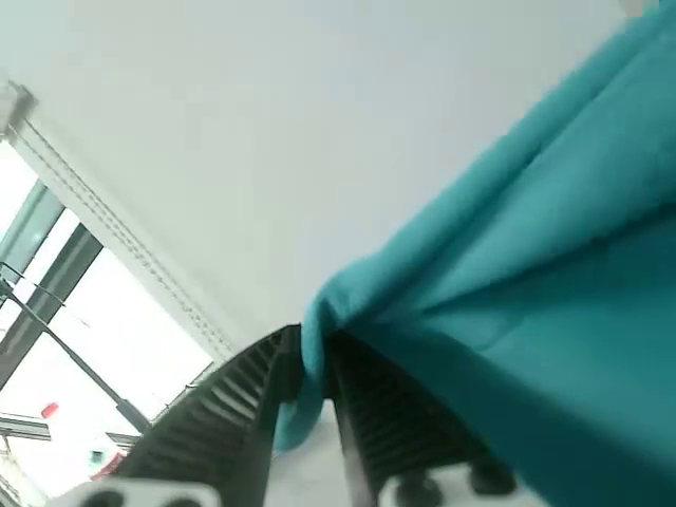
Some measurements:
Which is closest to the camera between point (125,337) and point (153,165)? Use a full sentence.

Between point (153,165) and point (125,337), the nearer to the camera turns out to be point (153,165).

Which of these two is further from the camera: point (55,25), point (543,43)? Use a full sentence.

From the camera's viewpoint, the farther of point (55,25) and point (543,43) is point (55,25).

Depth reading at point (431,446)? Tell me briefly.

Point (431,446) is at a depth of 8.7 cm.

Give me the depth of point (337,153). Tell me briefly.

The z-distance from the camera to point (337,153) is 56.6 cm.

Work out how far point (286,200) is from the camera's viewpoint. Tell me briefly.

The photo places point (286,200) at a depth of 58.9 cm.

